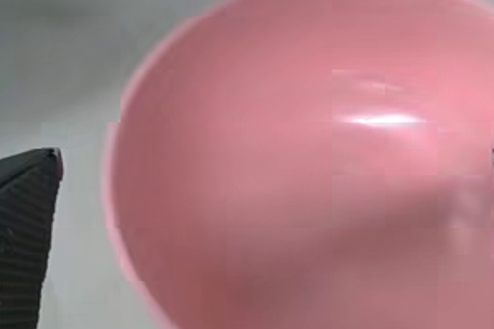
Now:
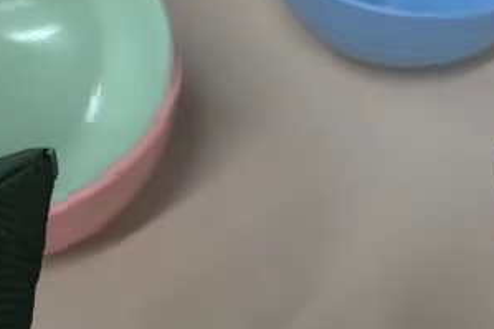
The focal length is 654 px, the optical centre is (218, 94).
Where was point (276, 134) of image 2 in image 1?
out of view
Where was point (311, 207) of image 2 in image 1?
out of view
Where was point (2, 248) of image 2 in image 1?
on the gripper
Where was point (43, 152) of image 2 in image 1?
on the gripper
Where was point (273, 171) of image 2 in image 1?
out of view
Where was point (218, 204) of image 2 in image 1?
out of view
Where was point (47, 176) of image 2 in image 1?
on the gripper
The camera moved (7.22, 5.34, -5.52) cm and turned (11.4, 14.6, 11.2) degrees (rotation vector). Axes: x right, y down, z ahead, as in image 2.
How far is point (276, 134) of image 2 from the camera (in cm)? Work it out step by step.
In image 1: out of view, so can't triangulate
Depth ≈ 27.1 cm
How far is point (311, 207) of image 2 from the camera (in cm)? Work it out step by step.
In image 1: out of view, so can't triangulate
Depth ≈ 24.6 cm
